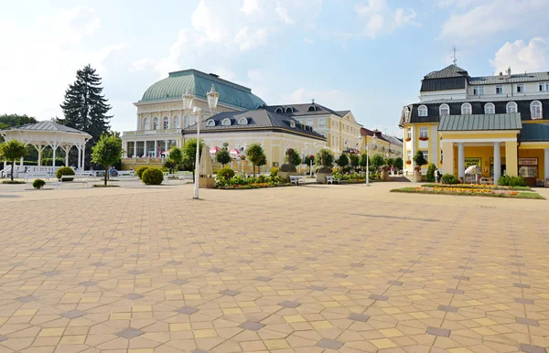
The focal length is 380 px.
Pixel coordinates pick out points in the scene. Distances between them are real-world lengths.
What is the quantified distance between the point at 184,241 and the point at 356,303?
4032 mm

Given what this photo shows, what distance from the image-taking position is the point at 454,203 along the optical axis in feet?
53.9

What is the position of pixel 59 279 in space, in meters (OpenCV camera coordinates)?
(-2.66, 1.27, 4.72)

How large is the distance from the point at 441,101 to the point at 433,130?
4.16m

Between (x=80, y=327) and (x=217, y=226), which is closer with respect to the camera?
(x=80, y=327)

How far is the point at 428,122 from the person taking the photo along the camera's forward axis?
160ft

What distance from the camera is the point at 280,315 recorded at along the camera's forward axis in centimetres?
374

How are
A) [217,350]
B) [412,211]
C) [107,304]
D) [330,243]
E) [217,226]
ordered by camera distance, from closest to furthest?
[217,350] < [107,304] < [330,243] < [217,226] < [412,211]

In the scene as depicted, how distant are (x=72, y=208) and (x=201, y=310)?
383 inches

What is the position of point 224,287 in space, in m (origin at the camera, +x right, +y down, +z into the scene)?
(-0.60, 1.33, 4.57)

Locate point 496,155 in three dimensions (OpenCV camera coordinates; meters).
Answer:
(17.62, -1.63, 30.31)

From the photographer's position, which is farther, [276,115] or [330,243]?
[276,115]

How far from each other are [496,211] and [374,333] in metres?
12.1

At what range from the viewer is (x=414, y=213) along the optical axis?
40.9 feet

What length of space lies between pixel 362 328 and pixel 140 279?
2848 mm

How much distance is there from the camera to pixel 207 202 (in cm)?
1498

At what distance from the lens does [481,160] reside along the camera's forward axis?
3725 centimetres

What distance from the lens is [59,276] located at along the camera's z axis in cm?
484

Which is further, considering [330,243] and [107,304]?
[330,243]

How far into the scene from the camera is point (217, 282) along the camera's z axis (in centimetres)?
478

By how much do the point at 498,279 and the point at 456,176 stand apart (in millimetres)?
30466

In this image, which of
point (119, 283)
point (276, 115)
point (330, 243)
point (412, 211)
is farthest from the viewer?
point (276, 115)

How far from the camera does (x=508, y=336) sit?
11.0 ft
